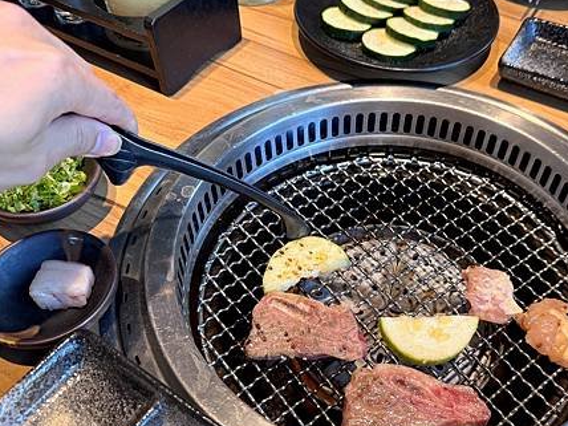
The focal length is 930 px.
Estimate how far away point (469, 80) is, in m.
0.764
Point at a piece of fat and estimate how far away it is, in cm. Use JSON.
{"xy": [61, 285], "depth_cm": 56.2}
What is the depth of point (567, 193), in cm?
69.1
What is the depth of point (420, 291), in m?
0.674
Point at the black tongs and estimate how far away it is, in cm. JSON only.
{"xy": [191, 167], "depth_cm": 60.6}
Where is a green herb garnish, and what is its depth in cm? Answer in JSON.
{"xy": [45, 190], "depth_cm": 61.9}
